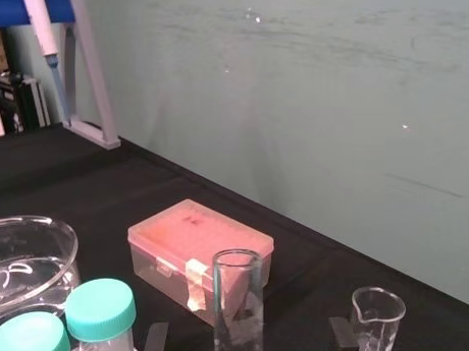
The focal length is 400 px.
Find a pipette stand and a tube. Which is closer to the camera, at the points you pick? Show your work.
Pipette stand: at (49, 3), depth ~ 60.5 cm
Tube: at (238, 329), depth ~ 14.5 cm
Comparison: 14.5 < 60.5
Closer: tube
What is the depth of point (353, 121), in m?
0.71
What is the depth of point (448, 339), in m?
0.34
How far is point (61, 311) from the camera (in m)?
0.23
